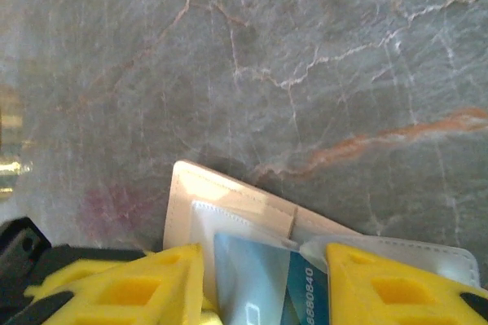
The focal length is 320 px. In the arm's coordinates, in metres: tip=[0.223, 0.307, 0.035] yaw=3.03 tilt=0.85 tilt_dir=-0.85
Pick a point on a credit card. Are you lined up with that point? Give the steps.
Credit card: at (259, 288)
Going straight down, the gripper lands at: (287, 250)
Error right in the image ≈ -0.011 m
Error up in the image ≈ -0.014 m
Image right, in the arm's axes = (cos(yaw), sin(yaw)) = (cos(3.03), sin(3.03)) = (-0.994, 0.111)
Image up, in the arm's axes = (-sin(yaw), cos(yaw)) = (-0.111, -0.994)
Move = error right * image right + error up * image up = -0.011 * (-0.994, 0.111) + (-0.014) * (-0.111, -0.994) = (0.012, 0.013) m
Goal = tip + move = (0.223, 0.307) + (0.012, 0.013) = (0.235, 0.320) m
Distance to move = sqrt(0.012^2 + 0.013^2) = 0.018 m
Lined up (within 0.02 m)? 0.018 < 0.02, so yes
